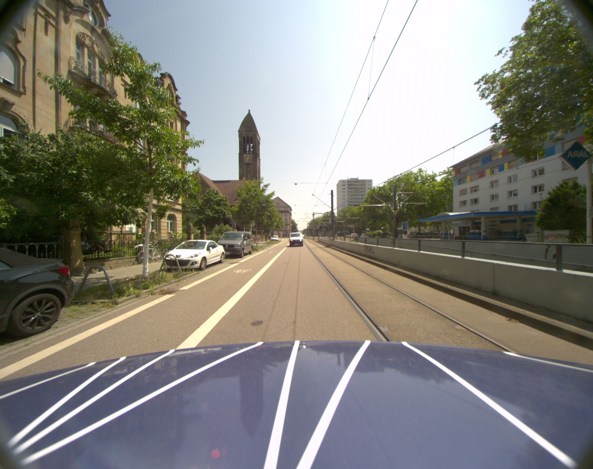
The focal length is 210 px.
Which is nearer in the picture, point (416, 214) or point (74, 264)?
point (74, 264)

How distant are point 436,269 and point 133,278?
11.0 meters

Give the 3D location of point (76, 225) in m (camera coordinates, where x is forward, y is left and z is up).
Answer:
(8.02, 8.54, 0.42)

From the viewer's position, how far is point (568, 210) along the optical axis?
2001 centimetres

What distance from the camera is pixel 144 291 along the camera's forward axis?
599 centimetres

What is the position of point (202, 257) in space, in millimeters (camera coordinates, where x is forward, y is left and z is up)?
(9745, 4461, -992)

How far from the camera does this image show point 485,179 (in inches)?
1791

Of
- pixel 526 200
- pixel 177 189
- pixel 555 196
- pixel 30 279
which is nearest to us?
pixel 30 279

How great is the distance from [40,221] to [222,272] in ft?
20.5

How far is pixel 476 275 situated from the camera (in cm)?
490

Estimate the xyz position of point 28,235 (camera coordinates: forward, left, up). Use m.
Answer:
(7.50, 9.69, 0.07)

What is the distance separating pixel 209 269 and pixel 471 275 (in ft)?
34.4

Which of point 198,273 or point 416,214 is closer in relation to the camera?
point 198,273

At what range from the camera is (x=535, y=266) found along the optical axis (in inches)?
421

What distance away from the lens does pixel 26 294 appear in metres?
3.30

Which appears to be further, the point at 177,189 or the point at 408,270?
the point at 408,270

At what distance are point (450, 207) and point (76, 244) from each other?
78.8m

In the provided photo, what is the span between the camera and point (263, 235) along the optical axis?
5074 centimetres

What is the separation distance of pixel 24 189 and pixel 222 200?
133 ft

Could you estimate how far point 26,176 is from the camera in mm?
6908

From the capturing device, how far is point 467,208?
165ft

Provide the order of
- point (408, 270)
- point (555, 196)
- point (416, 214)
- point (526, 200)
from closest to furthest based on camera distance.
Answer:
1. point (408, 270)
2. point (555, 196)
3. point (526, 200)
4. point (416, 214)

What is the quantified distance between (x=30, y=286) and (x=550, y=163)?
56.0 metres
